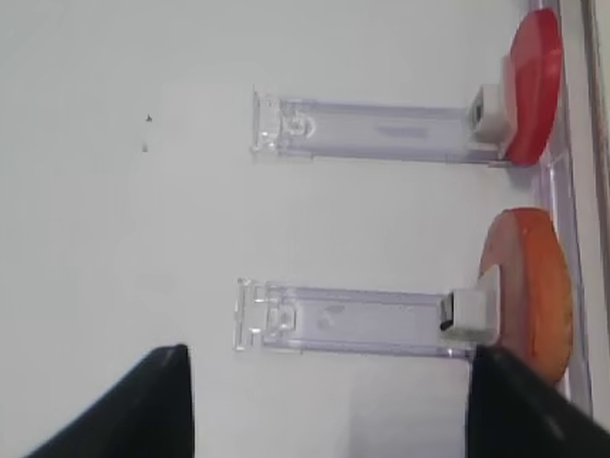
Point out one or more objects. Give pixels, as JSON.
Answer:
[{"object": "clear rack", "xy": [344, 317]}]

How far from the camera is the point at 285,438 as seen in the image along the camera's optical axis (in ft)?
1.161

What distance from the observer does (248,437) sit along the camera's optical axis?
354mm

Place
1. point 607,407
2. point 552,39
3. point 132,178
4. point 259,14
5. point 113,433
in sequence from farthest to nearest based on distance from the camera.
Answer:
point 259,14 > point 132,178 > point 607,407 > point 552,39 > point 113,433

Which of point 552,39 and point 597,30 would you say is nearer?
point 552,39

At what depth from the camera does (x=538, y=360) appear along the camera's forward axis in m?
0.278

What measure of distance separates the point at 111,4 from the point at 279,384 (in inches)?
10.06

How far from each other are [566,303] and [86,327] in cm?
24.0

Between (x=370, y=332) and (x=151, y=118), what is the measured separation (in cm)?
17.8

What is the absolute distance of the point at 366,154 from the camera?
15.94 inches

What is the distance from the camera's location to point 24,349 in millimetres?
369

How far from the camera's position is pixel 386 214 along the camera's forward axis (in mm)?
393

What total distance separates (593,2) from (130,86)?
0.949 ft

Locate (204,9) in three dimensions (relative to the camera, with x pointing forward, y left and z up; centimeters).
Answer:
(43.5, 6.3, 13.7)

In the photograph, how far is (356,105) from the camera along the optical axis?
16.32 inches

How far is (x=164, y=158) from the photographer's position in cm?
40.4

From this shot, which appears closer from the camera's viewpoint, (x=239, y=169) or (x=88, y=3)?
(x=239, y=169)

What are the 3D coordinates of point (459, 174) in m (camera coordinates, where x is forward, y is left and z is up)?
(0.401, -0.090, 0.032)
